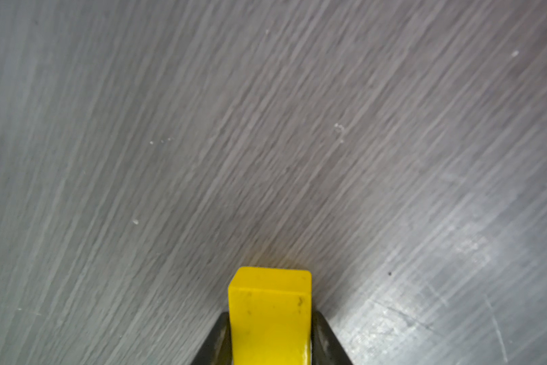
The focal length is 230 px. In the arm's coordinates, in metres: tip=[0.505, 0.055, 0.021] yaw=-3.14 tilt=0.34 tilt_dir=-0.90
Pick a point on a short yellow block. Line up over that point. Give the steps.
Short yellow block: at (269, 294)
Going straight down, the gripper lands at: (278, 322)
Gap right in the picture ~ -0.002 m
Gap up in the picture ~ 0.019 m
Picture right, in the arm's axes = (cos(yaw), sin(yaw)) = (cos(-3.14), sin(-3.14)) = (-1.000, -0.002)
Picture up, in the arm's axes = (-sin(yaw), cos(yaw)) = (0.002, -1.000)
Move = gap right * picture right + gap up * picture up = -0.002 * (-1.000, -0.002) + 0.019 * (0.002, -1.000) = (0.002, -0.019) m
Goal = tip + move = (0.505, 0.055) + (0.002, -0.019) = (0.507, 0.036) m
Length of the move = sqrt(0.002**2 + (-0.019)**2) = 0.019 m
Lined up to begin with (within 0.02 m)? 0.019 < 0.02, so yes
